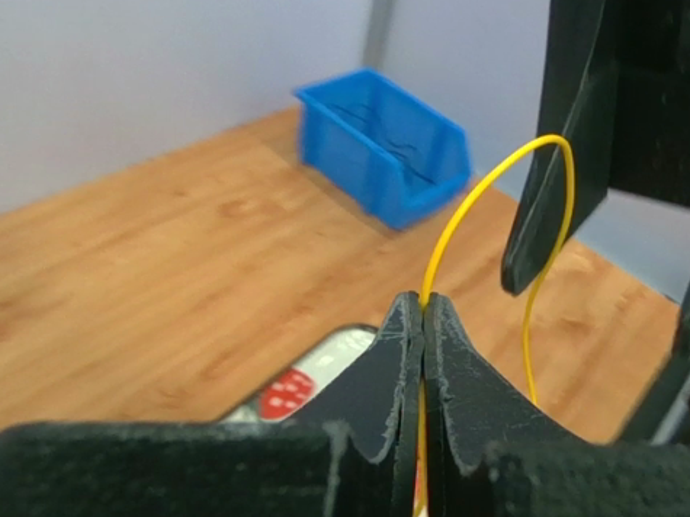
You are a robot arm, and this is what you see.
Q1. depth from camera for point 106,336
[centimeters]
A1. 70.1 centimeters.

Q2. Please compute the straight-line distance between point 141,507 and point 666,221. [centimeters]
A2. 95.5 centimeters.

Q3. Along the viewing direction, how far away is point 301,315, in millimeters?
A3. 755 millimeters.

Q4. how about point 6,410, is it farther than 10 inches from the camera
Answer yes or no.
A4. Yes.

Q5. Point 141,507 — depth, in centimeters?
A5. 3.2 centimeters.

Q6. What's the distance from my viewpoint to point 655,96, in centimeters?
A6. 20.9 centimeters.

